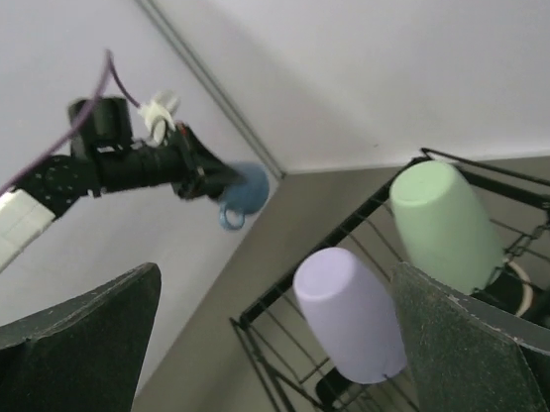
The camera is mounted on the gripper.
Estimate how far from the lens the surface at (319, 334) is. I need it in meters. 0.303
The surface at (6, 21) — depth? I need it in meters. 0.708
If I'm looking through this camera, how far away is the surface at (108, 151)? I need it in meters. 0.501
Tell me which of the surface at (138, 42) and the surface at (343, 298) is more distant from the lens. surface at (138, 42)
What's the depth of the surface at (470, 89) in this frame? I need it in meters. 0.647
Depth to the surface at (454, 267), please. I need it in meters. 0.312
Estimate the distance that separates the surface at (454, 267) and the surface at (470, 89). I need it in meters. 0.455
